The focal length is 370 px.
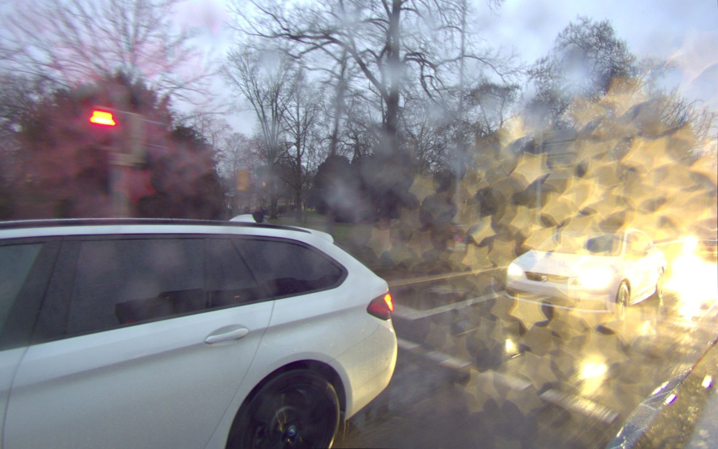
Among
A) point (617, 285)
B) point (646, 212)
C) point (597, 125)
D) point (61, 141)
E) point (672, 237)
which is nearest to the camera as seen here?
point (617, 285)

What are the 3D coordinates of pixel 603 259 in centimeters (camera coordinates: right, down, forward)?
(399, 61, 595)

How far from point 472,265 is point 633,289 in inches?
201

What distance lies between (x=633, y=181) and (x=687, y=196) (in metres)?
17.3

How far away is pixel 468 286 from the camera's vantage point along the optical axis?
12.0 metres

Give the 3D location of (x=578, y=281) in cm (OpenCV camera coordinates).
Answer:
(352, 92, 582)

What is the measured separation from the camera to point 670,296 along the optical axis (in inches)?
293

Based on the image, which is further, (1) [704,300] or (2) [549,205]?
(2) [549,205]

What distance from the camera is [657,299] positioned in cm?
719

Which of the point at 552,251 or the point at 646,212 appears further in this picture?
the point at 646,212

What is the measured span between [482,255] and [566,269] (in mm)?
6073

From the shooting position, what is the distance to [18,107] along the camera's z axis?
1321cm

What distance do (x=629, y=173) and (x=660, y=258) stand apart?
30.0 meters

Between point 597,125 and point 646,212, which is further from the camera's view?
point 646,212

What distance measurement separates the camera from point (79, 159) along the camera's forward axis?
18337 mm

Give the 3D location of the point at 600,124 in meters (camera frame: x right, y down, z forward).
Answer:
(13.01, -4.85, 19.58)

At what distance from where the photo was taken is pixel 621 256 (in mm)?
6031

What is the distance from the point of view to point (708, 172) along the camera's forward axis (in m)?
42.3

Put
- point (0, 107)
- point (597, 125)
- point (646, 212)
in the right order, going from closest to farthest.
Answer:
point (0, 107)
point (597, 125)
point (646, 212)

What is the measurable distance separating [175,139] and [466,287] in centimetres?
1917

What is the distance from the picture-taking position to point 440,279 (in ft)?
31.1

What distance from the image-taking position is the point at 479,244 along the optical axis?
45.7 ft

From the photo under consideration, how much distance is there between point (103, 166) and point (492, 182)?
25476 mm
